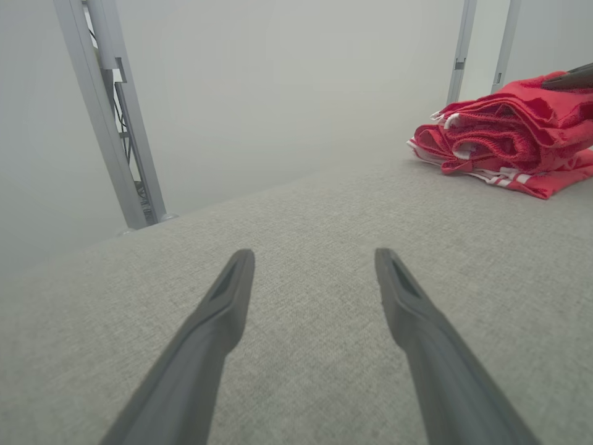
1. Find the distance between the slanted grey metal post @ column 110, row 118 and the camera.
47.1 centimetres.
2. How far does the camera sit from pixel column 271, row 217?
26.1 centimetres.
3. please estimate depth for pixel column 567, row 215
23.8 centimetres.
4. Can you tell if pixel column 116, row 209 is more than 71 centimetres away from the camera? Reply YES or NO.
NO.
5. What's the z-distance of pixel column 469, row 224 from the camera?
22.9 centimetres.
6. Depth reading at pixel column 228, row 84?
55.3 centimetres.
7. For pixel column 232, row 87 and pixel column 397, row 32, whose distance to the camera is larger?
Pixel column 397, row 32.
